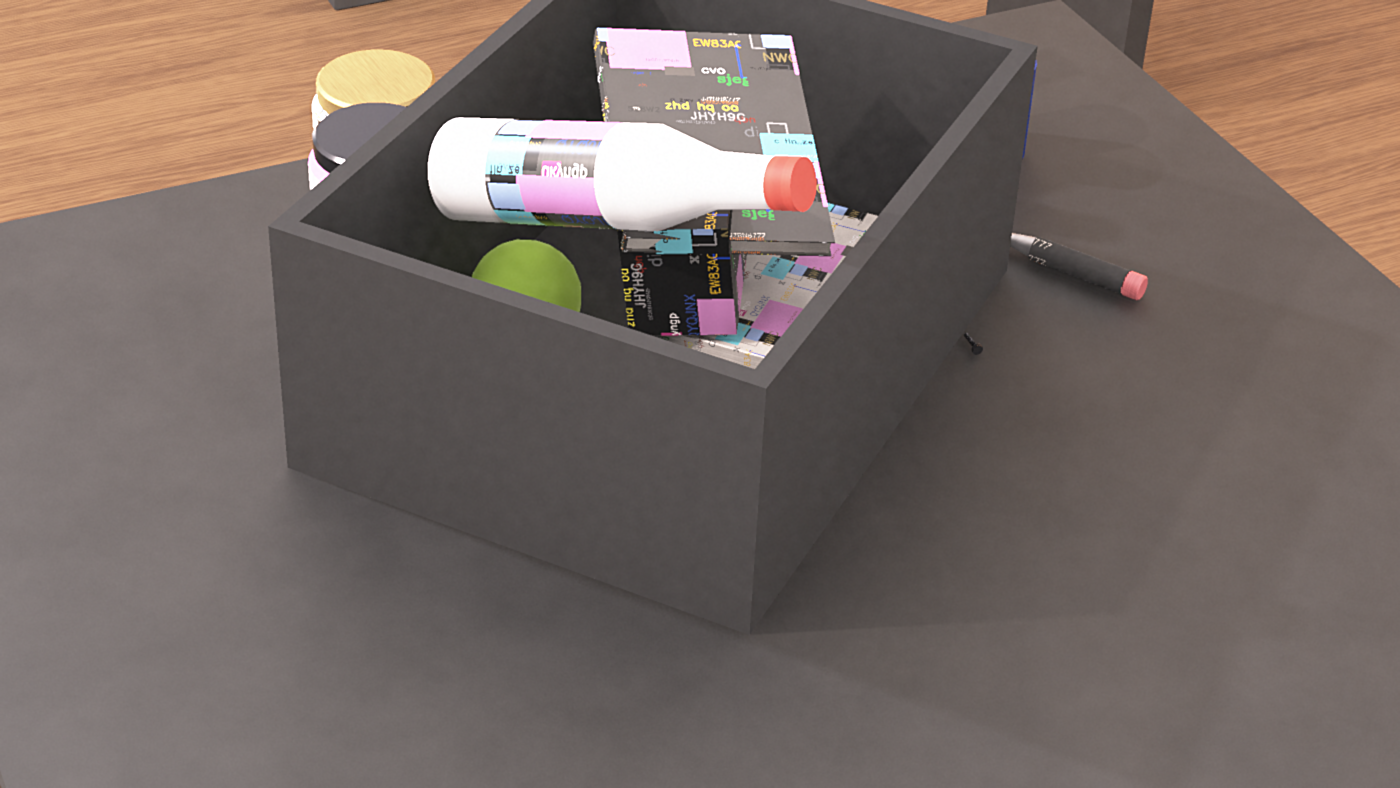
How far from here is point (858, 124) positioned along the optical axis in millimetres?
1636

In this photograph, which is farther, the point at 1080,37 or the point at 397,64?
the point at 1080,37

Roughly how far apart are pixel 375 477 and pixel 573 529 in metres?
0.130

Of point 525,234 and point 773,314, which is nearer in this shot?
point 773,314

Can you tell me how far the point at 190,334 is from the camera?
5.156 ft

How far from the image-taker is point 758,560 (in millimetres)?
1347

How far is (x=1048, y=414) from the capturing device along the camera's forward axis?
1540mm

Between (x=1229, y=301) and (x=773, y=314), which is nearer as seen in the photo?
(x=773, y=314)

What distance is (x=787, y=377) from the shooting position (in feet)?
4.253

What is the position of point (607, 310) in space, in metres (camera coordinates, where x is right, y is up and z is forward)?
(-0.059, 0.053, 1.604)

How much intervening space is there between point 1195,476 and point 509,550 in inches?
16.25

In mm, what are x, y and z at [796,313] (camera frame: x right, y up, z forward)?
(58, 48, 1499)

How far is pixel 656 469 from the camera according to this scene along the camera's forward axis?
1.336 m

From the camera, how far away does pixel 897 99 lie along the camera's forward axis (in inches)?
63.47

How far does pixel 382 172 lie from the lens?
56.82 inches

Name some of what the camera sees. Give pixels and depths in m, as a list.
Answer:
- bottle [602, 175]: 1.390 m

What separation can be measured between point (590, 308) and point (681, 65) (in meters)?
0.174

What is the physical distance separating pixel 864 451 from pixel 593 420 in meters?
0.207
